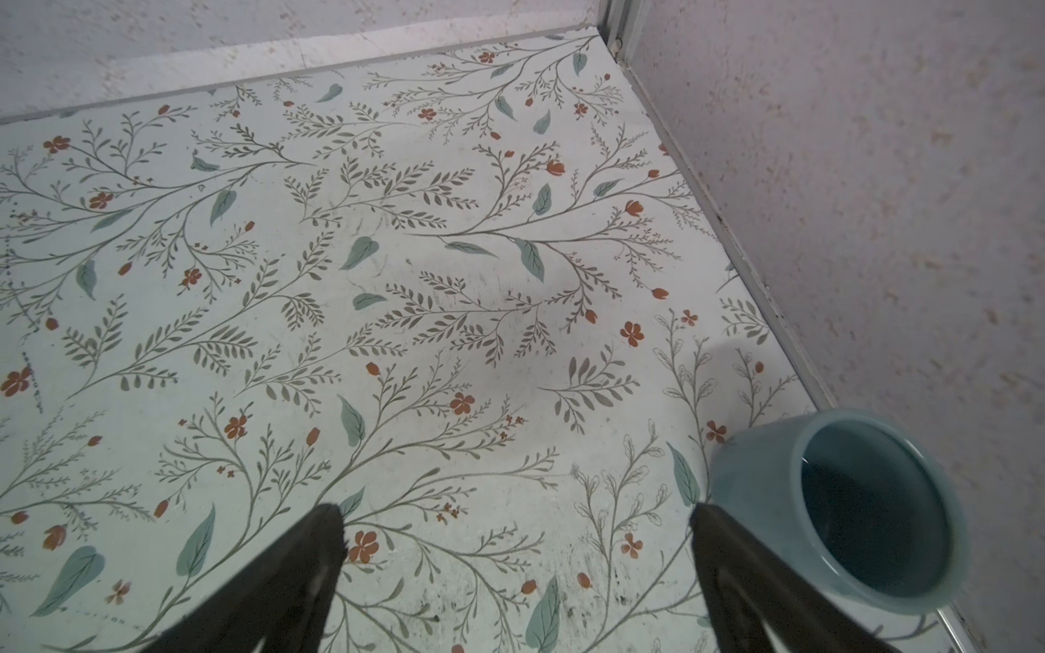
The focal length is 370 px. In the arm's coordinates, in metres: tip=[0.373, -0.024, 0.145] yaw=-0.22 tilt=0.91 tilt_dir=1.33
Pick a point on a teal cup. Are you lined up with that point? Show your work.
Teal cup: pixel (825, 481)
Where the gripper would land if lowered straight down: (512, 517)
Offset right in the image ~ 0.186 m
Offset up in the image ~ 0.019 m
Image right, in the arm's axes = (cos(yaw), sin(yaw)) = (cos(-0.22), sin(-0.22)) = (0.976, -0.218)
Image up, in the arm's axes = (-sin(yaw), cos(yaw)) = (0.218, 0.976)
Move = offset right * image right + offset up * image up = 0.186 * (0.976, -0.218) + 0.019 * (0.218, 0.976) = (0.186, -0.022) m
Goal = tip + move = (0.373, -0.024) + (0.186, -0.022) = (0.559, -0.046) m
Length of the move = sqrt(0.186**2 + (-0.022)**2) = 0.187 m
Lined up (within 0.02 m)? 0.187 >= 0.02, so no
